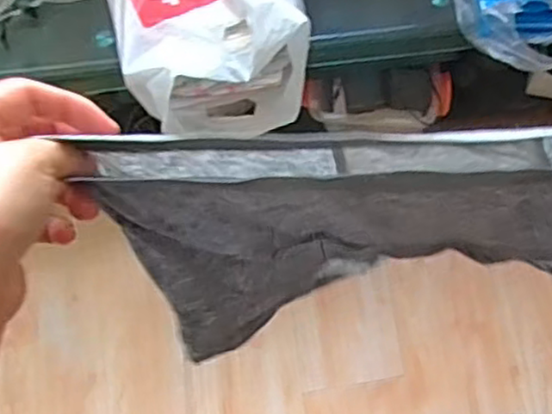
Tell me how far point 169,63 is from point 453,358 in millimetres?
722

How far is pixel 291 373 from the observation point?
125.6cm

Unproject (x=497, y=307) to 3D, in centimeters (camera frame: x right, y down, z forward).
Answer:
(42.9, 19.5, 123.0)

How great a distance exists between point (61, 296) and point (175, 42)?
2.054ft

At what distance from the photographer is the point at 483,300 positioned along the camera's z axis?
123.7cm

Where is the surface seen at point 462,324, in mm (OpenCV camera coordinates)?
(360, 225, 1231)

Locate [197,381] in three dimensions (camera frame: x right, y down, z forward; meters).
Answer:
(-0.141, 0.328, 1.273)

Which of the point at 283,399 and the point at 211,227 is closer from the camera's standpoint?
the point at 211,227

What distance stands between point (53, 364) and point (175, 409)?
245mm

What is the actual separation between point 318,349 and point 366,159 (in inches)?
37.53

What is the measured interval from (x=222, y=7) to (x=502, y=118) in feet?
1.954

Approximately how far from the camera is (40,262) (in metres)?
1.359

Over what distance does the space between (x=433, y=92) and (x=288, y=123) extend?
31.7 cm

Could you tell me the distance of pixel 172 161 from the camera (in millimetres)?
352

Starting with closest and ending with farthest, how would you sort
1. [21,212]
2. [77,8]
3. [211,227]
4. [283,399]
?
[21,212], [211,227], [77,8], [283,399]

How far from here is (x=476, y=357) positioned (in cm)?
120.8

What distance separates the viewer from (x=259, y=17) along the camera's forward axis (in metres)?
0.879

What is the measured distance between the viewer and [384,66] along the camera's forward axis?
1.125 m

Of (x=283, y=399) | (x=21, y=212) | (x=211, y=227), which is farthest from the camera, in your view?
(x=283, y=399)

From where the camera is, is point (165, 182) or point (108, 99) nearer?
point (165, 182)

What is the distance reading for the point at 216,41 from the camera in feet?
3.146

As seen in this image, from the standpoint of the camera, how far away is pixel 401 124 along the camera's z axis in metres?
1.155
